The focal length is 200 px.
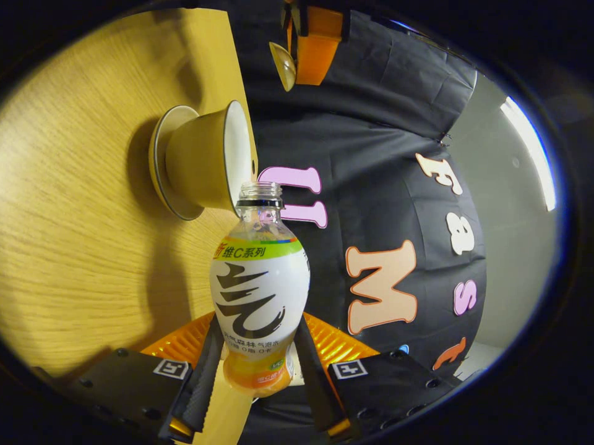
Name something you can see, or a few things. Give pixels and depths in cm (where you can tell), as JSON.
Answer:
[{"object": "water bottle", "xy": [259, 290]}, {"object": "teacup", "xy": [203, 157], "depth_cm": 8.4}]

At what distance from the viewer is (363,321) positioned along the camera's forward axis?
0.64 metres

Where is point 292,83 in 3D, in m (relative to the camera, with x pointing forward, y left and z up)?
(0.153, -0.004, 0.159)

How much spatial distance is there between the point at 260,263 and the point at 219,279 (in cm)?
2.4

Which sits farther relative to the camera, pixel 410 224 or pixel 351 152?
pixel 351 152

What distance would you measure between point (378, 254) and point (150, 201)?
2.482 ft

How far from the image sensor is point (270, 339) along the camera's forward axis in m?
0.10

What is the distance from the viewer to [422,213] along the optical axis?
82.3cm

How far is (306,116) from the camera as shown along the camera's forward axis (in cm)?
84.8

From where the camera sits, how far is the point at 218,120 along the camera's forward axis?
0.271 feet

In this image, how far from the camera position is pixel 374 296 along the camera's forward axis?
26.22 inches

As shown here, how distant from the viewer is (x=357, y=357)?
7.9cm

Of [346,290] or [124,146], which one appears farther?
[346,290]

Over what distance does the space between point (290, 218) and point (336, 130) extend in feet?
1.92

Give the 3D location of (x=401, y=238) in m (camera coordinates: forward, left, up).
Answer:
(0.762, -0.450, -0.074)

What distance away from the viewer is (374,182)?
900 mm

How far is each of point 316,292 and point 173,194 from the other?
682 millimetres

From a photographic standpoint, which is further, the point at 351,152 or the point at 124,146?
the point at 351,152
